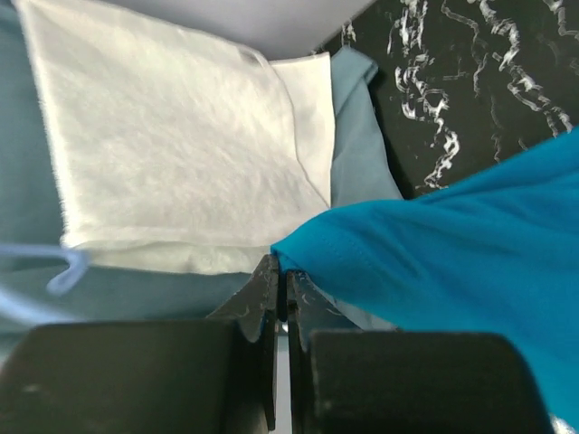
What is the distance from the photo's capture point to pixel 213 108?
16.96 inches

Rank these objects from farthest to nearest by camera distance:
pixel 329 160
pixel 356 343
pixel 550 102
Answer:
pixel 329 160 → pixel 550 102 → pixel 356 343

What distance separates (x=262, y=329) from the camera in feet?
0.25

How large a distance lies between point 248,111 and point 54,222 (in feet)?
0.90

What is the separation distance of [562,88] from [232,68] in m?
0.37

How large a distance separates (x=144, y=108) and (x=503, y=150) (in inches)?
14.62

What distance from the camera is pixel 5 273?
23.5 cm

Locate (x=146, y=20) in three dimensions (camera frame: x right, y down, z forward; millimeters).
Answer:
(-169, -234, 408)

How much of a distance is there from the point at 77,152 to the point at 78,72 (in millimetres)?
110

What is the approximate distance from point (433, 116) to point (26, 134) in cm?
41.6

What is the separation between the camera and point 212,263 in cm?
30.4

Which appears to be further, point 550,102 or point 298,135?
point 298,135

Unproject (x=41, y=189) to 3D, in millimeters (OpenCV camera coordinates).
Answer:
(-191, -24, 267)

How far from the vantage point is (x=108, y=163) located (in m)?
0.27

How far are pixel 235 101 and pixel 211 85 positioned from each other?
36mm

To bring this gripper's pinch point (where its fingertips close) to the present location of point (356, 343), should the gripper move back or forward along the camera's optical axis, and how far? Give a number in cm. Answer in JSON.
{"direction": "back", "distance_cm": 10.9}

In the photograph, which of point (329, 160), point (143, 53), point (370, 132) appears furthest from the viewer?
point (329, 160)

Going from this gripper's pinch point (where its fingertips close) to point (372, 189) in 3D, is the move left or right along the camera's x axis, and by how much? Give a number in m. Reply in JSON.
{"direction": "right", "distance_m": 0.100}

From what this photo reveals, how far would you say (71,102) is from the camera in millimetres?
283

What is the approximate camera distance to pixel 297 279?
0.367ft

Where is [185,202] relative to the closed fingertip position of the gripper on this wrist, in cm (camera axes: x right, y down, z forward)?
(-8.6, -3.5, 14.5)

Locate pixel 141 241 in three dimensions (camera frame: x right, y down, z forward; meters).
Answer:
(-0.102, 0.015, 0.241)

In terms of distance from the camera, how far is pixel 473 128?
39.1 cm

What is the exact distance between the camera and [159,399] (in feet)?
0.10

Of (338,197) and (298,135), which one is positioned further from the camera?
(298,135)

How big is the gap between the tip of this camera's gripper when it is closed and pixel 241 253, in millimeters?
183
